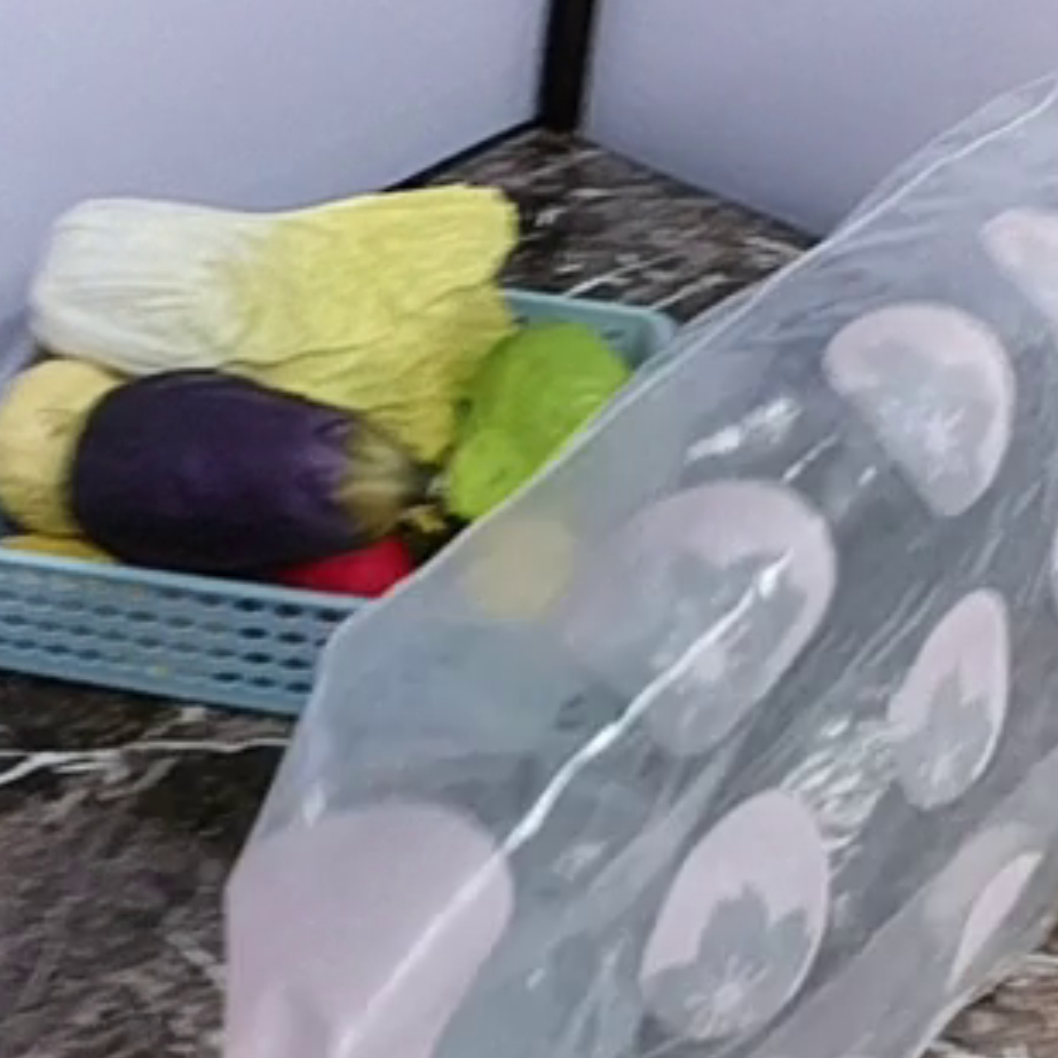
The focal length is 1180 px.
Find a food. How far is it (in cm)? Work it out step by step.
Location: (211, 475)
Edges: (231, 575), (262, 389)
Span in the image = √((262 - 231)² + (575 - 389)²) = 189 px
Actual span ≈ 6.4 cm
Distance = focal length × actual span / span in the image = 1180 × 6.4 / 189 = 40.0 cm
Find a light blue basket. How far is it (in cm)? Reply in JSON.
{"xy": [204, 640], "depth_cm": 42.4}
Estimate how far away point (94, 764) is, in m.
0.434
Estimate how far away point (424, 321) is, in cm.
41.4
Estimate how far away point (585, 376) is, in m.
0.445
